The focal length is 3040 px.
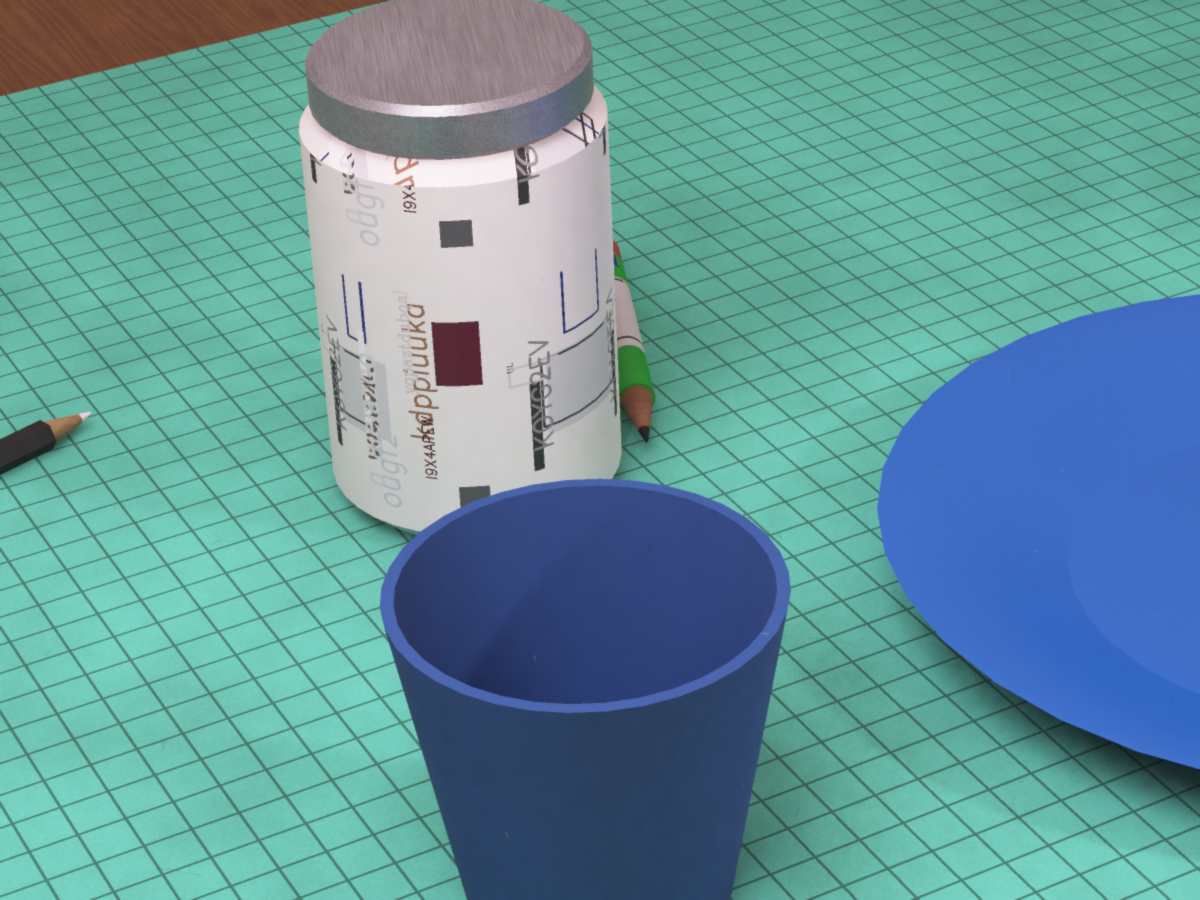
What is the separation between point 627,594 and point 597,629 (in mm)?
12

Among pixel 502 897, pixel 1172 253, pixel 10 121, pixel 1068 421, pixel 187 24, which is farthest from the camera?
pixel 187 24

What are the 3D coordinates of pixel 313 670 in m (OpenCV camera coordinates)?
(-0.074, 0.057, 0.781)

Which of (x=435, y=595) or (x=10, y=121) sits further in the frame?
(x=10, y=121)

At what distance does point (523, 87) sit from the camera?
30.19 inches

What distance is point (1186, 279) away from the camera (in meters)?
0.938

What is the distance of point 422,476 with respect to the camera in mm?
814

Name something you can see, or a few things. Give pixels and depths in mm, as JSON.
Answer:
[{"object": "jar", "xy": [461, 253], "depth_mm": 776}]

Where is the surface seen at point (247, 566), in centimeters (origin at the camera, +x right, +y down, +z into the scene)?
(-9.5, 3.2, 82.3)

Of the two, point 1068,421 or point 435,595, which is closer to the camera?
point 435,595

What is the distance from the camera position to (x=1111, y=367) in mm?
864

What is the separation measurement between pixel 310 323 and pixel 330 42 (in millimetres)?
157

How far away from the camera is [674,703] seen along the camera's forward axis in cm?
63.1

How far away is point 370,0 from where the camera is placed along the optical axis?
9.625 ft

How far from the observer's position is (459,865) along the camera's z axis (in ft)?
2.258

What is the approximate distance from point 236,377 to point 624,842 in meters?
0.299

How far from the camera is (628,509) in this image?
70.1cm

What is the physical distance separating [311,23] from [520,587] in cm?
47.2
